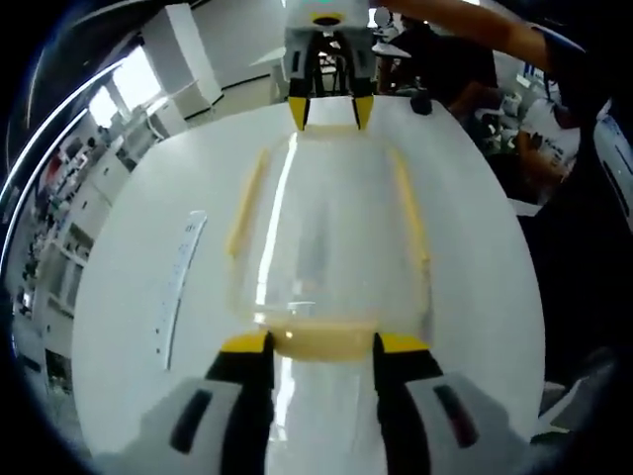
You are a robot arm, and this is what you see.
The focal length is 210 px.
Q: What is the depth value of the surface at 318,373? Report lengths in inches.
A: 7.7in
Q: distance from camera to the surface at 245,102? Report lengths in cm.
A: 267.7cm
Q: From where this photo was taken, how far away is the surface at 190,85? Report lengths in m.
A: 2.282m
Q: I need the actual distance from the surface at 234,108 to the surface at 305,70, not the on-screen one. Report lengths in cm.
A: 334.0cm
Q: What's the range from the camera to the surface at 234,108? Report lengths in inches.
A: 103.4in
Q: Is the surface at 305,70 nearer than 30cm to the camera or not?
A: Yes
